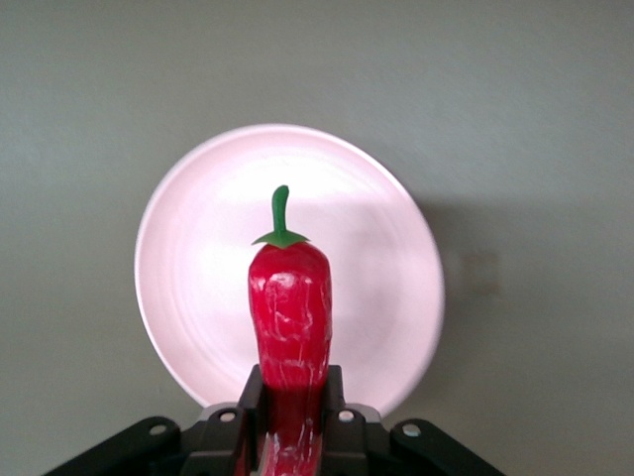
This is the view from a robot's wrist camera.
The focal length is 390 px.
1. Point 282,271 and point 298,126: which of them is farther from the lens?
point 298,126
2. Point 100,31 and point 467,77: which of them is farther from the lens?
point 100,31
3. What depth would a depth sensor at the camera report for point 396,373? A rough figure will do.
233 millimeters
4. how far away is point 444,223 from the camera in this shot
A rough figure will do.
231 millimeters
